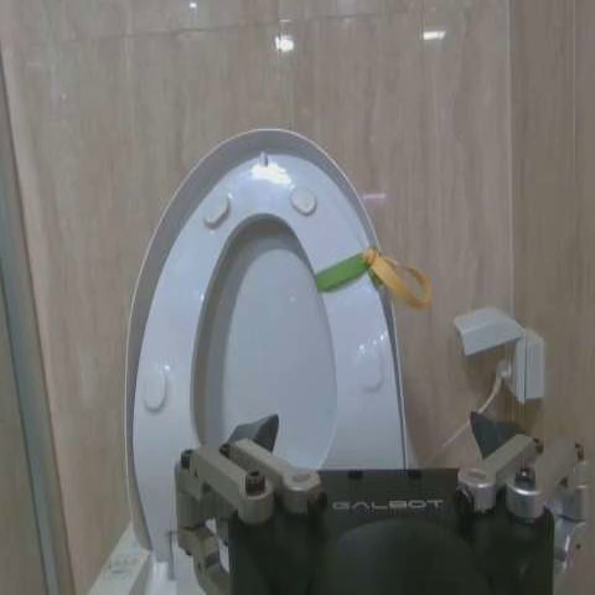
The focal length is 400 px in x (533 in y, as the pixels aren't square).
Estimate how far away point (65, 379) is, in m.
0.918
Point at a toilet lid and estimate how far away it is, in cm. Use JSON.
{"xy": [237, 341], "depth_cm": 62.0}
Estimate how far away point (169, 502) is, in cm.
55.4
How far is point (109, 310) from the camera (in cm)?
90.1
